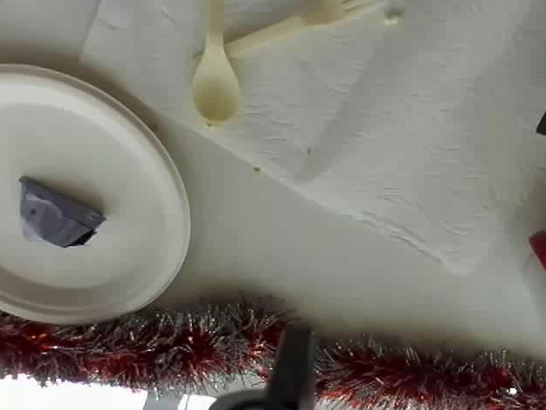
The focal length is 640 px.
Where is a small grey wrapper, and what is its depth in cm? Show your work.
Location: (57, 212)
Opposite edges: (20, 200), (94, 235)
Apparent size = √((94 − 20)² + (235 − 200)²) = 82 px
Physical size ≈ 6.6 cm
Depth = focal length × physical size ÷ apparent size = 640 × 6.6 ÷ 82 = 51.5 cm
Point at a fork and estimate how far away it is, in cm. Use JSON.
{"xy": [346, 1], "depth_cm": 45.6}
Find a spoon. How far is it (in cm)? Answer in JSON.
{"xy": [216, 88], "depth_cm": 48.3}
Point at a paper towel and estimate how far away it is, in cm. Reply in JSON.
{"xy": [414, 112], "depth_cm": 50.0}
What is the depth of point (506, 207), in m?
0.549
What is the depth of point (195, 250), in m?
0.558
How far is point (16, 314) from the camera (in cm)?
56.3
